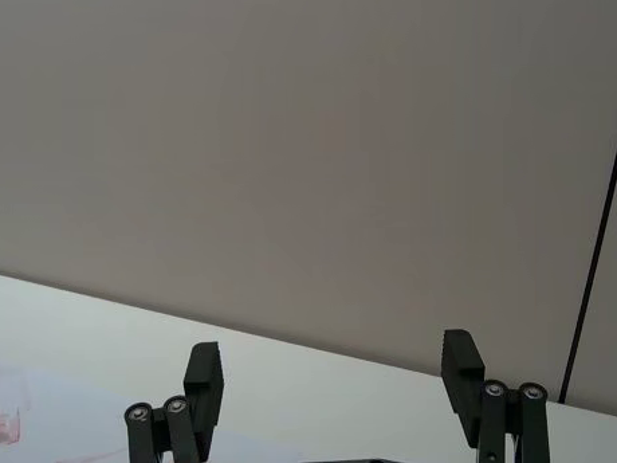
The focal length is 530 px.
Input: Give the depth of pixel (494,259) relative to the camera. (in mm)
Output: ~439 millimetres
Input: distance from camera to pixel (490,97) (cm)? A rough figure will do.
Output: ~40 centimetres
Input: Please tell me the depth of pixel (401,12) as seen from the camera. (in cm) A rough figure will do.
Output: ~40 centimetres
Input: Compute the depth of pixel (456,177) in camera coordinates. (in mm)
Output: ~428 millimetres
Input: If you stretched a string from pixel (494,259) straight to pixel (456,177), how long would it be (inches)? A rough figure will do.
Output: ~3 inches
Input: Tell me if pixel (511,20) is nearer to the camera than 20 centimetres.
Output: no
